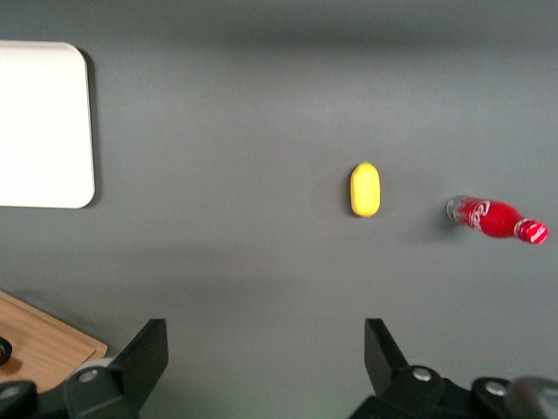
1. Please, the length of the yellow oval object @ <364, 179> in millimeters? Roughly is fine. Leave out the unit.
88
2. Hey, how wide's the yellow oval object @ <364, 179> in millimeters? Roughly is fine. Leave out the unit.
45
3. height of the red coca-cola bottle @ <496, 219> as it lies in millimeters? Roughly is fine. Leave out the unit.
188
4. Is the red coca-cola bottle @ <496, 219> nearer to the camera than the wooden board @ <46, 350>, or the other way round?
red coca-cola bottle
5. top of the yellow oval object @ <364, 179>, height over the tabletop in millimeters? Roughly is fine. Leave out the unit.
49
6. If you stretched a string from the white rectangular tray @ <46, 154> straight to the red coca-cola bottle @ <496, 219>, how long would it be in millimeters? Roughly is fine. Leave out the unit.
708
